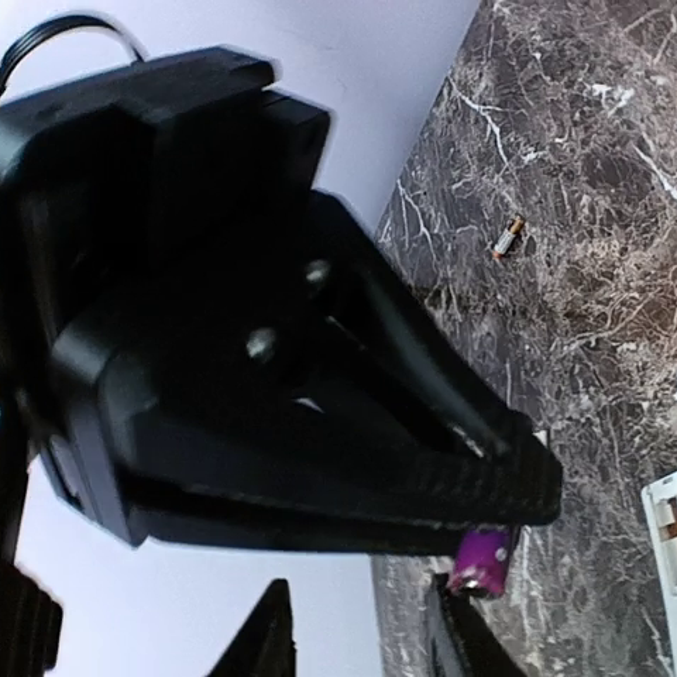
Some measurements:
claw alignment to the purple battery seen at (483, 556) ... right: 0.021 m, up: 0.020 m
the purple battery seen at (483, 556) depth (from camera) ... 0.079 m
